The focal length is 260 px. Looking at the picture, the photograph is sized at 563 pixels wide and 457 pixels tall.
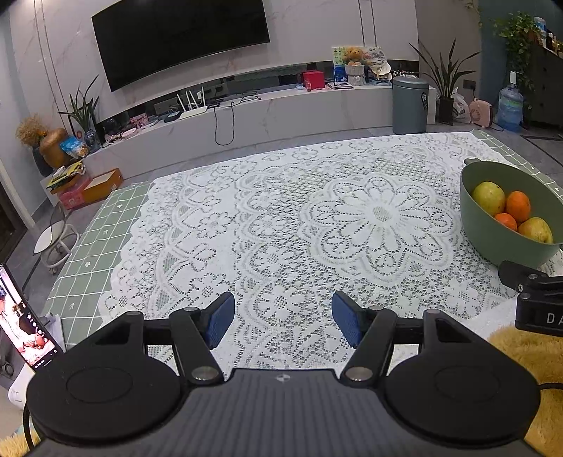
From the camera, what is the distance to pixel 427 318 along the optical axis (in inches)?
3.31

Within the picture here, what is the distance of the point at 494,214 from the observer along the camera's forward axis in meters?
0.295

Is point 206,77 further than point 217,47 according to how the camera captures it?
Yes

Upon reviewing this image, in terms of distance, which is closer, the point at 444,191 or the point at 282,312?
the point at 282,312

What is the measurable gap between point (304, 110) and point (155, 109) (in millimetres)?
1164

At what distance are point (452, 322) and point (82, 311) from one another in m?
0.469

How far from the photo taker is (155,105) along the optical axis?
1.700m

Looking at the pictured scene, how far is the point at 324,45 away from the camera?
60.37 inches

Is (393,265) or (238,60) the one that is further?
(238,60)

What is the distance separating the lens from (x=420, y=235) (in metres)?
0.343

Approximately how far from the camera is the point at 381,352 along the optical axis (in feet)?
0.223

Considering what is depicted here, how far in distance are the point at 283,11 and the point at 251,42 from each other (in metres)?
0.341

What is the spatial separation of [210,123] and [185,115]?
7.83 inches

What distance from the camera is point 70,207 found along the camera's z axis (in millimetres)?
1626

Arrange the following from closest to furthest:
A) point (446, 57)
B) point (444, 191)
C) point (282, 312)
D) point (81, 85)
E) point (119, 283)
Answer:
1. point (282, 312)
2. point (119, 283)
3. point (444, 191)
4. point (81, 85)
5. point (446, 57)

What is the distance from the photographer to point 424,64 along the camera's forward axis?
5.192 ft

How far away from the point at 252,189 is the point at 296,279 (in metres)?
0.241

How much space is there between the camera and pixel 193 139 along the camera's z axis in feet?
5.455

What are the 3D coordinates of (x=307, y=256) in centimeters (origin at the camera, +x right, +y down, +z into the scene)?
(3.3, 2.9, 34.9)

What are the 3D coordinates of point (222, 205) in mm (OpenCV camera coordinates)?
(-111, -54, 474)

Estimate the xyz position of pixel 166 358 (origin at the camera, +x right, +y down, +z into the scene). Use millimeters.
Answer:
(-134, 143, 257)

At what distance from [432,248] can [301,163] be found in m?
0.329

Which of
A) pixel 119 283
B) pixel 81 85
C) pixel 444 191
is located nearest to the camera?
pixel 119 283
